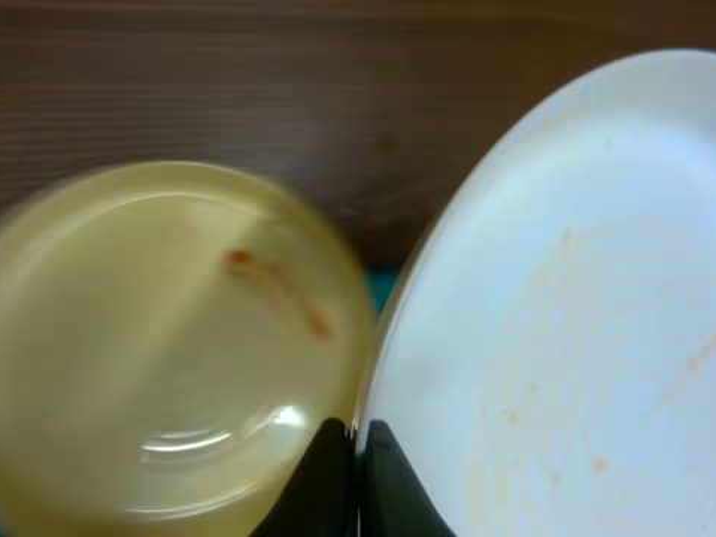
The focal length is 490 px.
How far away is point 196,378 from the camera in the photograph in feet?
0.791

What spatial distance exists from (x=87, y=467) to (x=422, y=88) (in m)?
0.270

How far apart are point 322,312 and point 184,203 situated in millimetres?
89

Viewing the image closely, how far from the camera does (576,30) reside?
0.334 meters

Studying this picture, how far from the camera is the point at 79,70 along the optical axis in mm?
226

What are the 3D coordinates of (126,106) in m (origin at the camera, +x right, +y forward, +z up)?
(-0.113, 0.234, 0.079)

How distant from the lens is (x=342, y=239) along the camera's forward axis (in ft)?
0.906

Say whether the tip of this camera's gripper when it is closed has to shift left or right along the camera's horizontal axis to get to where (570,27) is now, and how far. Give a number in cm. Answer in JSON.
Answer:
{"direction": "right", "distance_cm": 14.8}

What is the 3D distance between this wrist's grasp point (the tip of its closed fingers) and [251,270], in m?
0.160

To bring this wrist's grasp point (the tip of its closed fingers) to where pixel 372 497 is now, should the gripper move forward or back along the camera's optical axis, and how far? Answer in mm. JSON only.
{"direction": "back", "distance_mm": 30}

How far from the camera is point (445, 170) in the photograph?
299 mm

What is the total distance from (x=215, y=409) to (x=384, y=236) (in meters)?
0.133

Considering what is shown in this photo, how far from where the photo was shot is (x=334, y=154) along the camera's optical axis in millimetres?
273

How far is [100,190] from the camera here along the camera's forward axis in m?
0.217

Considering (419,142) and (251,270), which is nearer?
(251,270)

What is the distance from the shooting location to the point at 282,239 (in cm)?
24.6

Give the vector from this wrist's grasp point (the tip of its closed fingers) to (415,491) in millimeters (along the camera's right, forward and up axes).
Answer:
(9, -30, 4)

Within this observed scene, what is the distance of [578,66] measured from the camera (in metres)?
0.334

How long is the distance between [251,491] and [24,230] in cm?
16.8

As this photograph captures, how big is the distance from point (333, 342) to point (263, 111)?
0.129 meters

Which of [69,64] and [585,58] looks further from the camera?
[585,58]

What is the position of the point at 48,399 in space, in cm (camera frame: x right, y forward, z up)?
(-14.0, 21.7, -5.9)

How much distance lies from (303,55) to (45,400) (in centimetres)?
21.4

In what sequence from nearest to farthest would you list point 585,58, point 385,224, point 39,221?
point 39,221
point 385,224
point 585,58

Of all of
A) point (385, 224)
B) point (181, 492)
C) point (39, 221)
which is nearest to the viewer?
point (39, 221)

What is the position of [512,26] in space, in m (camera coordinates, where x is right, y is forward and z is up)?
(0.100, 0.314, 0.158)

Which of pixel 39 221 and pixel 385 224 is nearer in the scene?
pixel 39 221
